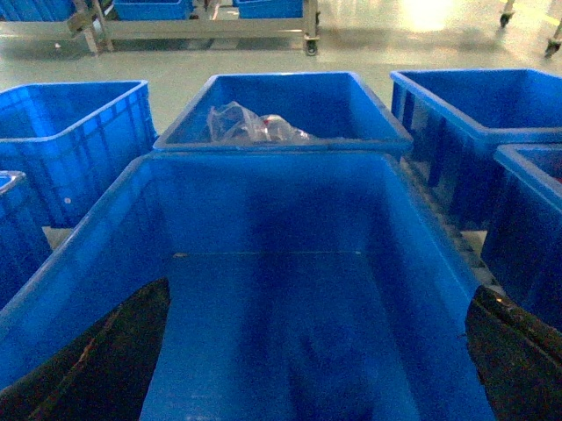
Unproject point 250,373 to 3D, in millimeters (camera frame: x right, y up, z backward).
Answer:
(-40, -162, -370)

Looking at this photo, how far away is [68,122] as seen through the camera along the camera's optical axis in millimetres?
899

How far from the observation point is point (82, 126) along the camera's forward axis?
580 millimetres

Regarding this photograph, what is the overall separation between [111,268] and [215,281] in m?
0.153

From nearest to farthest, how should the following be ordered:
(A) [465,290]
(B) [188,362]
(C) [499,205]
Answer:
1. (A) [465,290]
2. (B) [188,362]
3. (C) [499,205]

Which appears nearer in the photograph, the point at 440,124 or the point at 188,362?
the point at 188,362

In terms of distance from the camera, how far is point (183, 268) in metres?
0.497

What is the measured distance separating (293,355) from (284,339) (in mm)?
22

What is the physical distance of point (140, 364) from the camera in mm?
87

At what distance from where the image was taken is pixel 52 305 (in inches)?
10.23

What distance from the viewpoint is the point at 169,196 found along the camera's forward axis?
0.475m

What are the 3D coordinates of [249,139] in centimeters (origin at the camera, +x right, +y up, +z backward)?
(-7.2, 14.7, -65.2)

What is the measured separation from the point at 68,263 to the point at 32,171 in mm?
346

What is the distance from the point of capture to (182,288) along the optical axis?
467 mm

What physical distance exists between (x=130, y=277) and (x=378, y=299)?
0.962 feet

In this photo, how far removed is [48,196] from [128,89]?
0.418 meters

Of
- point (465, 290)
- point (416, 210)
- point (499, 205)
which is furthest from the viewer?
point (499, 205)

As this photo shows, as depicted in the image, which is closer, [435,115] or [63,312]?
[63,312]

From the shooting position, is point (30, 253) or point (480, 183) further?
point (480, 183)

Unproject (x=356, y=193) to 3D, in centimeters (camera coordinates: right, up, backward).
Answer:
(9.0, 3.4, -46.9)

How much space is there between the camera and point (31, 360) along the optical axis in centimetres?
23.7

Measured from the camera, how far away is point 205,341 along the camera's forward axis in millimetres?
402

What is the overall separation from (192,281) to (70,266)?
20.4cm
